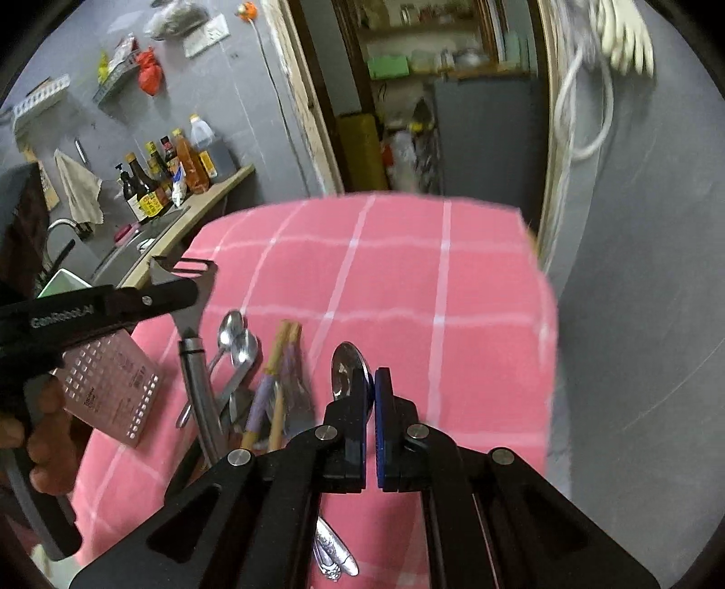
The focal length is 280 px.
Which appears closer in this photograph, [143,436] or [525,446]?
[525,446]

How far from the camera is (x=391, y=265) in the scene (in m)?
0.279

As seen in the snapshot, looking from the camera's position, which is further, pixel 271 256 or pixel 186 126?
pixel 186 126

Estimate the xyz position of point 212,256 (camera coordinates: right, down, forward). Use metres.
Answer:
(-0.221, -0.073, 0.360)

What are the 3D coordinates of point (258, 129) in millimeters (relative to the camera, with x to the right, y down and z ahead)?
(-318, -529, 671)

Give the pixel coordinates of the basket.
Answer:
[113, 389]

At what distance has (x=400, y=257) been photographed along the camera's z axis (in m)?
0.284

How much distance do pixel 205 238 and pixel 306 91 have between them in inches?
20.50

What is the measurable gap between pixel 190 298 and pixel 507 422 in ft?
0.712

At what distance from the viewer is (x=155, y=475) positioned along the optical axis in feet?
0.559

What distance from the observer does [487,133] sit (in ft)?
2.752

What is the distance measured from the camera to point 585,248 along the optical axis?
2.211ft

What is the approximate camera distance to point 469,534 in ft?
0.130

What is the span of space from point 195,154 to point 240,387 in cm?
78.6

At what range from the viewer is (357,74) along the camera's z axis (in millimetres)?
1336

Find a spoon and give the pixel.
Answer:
(347, 362)

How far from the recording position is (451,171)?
3.297 feet

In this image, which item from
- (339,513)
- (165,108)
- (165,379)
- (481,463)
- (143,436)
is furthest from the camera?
(165,108)

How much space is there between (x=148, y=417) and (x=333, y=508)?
0.751 ft
